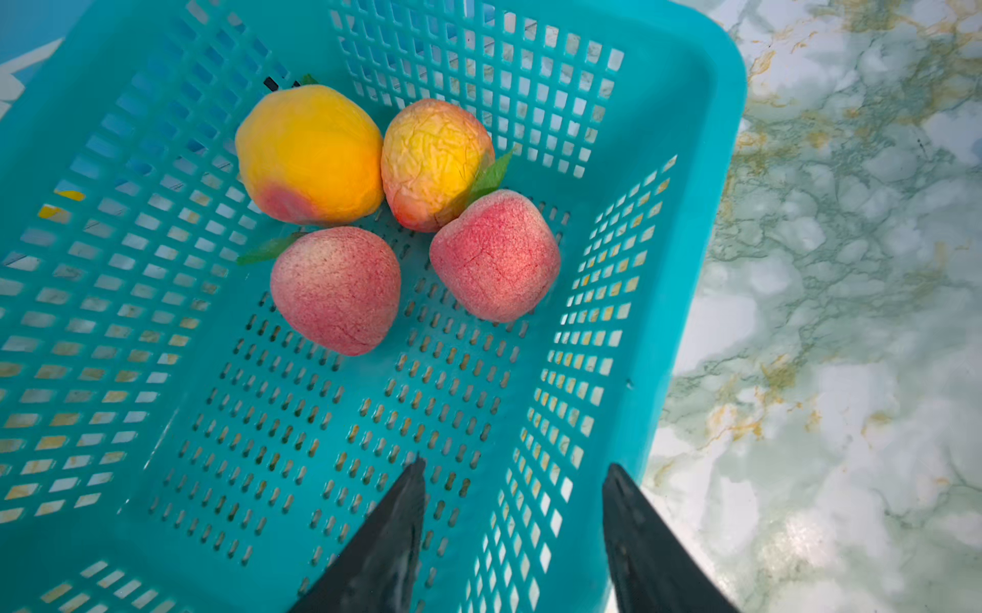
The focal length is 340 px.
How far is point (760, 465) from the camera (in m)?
0.203
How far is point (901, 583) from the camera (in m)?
0.188
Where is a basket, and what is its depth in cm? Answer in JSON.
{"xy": [690, 159], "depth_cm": 13.4}
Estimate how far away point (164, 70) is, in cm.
17.0
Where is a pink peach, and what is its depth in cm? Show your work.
Location: (335, 290)
Opposite edges: (313, 341), (362, 229)
Size in the image = √((362 - 313)² + (341 - 229)²) = 122 px
Real size ≈ 6.1 cm
Distance from the camera = focal length · real size / size in the image = 340 · 6.1 / 122 = 17.0 cm
